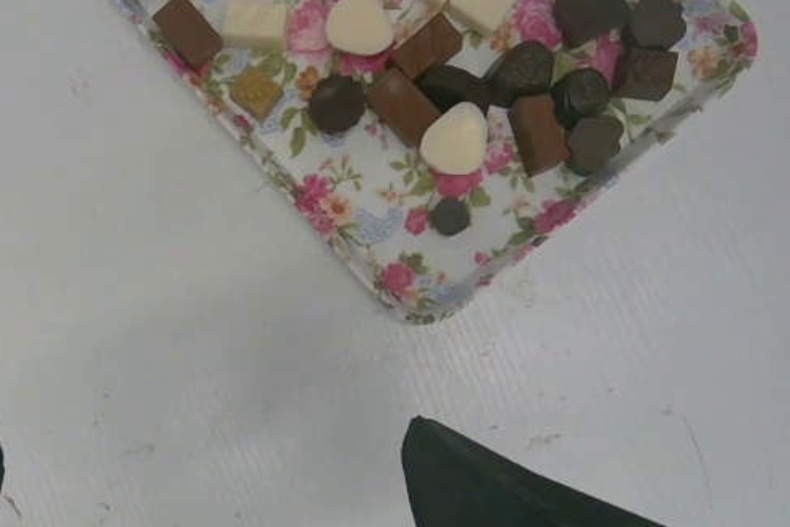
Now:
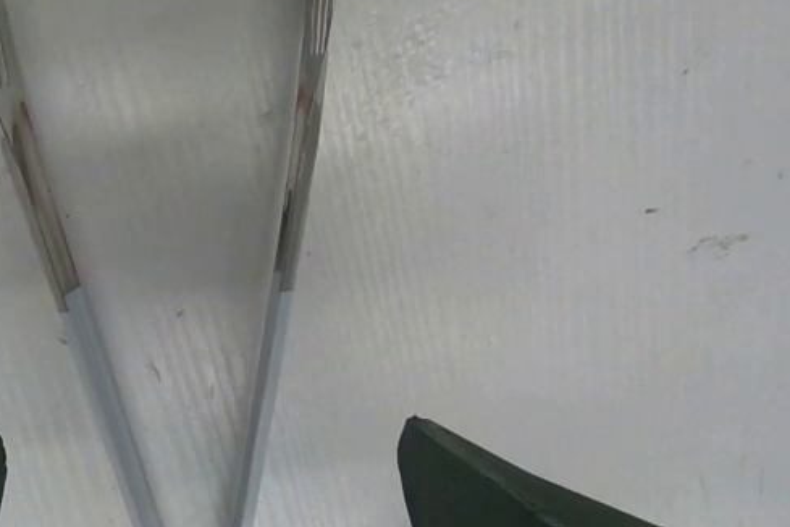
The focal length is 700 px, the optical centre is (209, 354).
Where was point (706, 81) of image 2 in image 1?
[500, 356]
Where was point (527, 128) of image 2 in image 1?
[408, 393]
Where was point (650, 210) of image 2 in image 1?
[494, 427]
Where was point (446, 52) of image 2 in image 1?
[355, 362]
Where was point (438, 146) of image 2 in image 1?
[362, 408]
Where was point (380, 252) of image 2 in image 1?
[343, 469]
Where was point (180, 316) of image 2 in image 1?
[238, 516]
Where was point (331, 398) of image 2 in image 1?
out of view
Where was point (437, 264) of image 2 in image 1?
[377, 471]
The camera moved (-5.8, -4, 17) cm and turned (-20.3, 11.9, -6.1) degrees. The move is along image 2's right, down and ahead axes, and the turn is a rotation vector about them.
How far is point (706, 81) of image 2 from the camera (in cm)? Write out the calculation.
Match in image 1: (500, 356)
Lens distortion: small
With the camera's turn undone = (500, 356) rotated by (20.3, -11.9, 6.1) degrees = (362, 129)
Disparity in x = 362 - 706 = -344 px
Pixels from centre = 362 - 209 = 153 px
Depth = (focal length · move right - pixels from centre · move ahead) / disparity = (700 · (-5.8) - 153 · 17) / (-344) = (-4060 - 2601) / (-344) = -6661 / (-344) = 19.4 cm
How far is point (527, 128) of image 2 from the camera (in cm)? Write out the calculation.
Match in image 1: (408, 393)
Lens distortion: small
With the camera's turn undone = (408, 393) rotated by (20.3, -11.9, 6.1) degrees = (269, 155)
Disparity in x = 269 - 527 = -258 px
Pixels from centre = 269 - 209 = 60 px
Depth = (focal length · move right - pixels from centre · move ahead) / disparity = (700 · (-5.8) - 60 · 17) / (-258) = (-4060 - 1020) / (-258) = -5080 / (-258) = 19.7 cm
